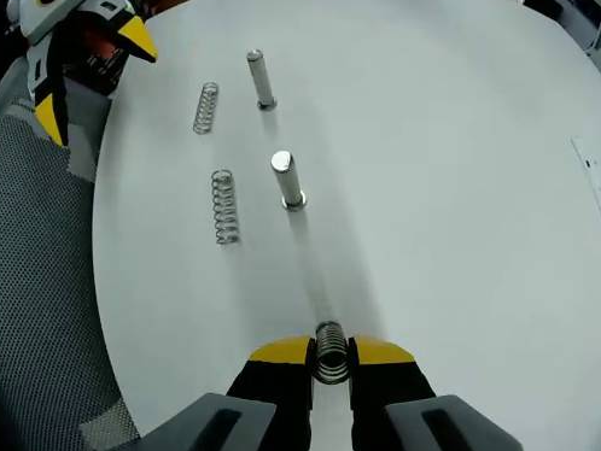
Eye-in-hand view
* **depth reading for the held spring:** 11.0cm.
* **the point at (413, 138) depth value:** 18.6cm.
